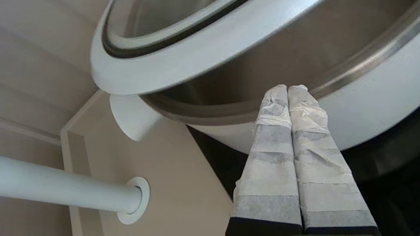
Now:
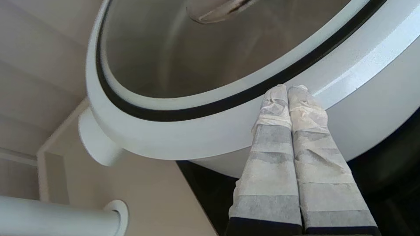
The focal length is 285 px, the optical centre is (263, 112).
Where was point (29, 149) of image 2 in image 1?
[51, 128]
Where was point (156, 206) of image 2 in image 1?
[176, 183]
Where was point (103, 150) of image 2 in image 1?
[133, 127]
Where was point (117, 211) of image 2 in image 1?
[139, 187]
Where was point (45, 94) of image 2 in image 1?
[69, 76]
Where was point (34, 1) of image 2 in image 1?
out of view
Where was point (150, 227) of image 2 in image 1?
[170, 203]
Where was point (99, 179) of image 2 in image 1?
[120, 158]
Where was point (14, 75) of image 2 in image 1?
[42, 57]
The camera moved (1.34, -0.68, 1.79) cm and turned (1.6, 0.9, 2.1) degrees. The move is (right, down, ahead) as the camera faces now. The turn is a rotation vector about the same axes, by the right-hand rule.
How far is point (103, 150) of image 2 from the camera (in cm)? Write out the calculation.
Match in image 1: (133, 127)
Lens distortion: small
Without the rotation = (133, 127) rotated by (-1.6, -0.9, -2.1) degrees = (128, 140)
Parallax in x = 128 - 103 = 25 px
Pixels from centre = 128 - 263 = -135 px
Depth = (focal length * move right - pixels from centre * move ahead) / parallax = (285 * 1.34 - (-135) * 1.79) / 25 = (381.9 - (-241.65)) / 25 = 623.55 / 25 = 24.9 cm
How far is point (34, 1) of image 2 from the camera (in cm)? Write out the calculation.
Match in image 1: out of view, so can't triangulate
Depth by eye ~ 35.7 cm
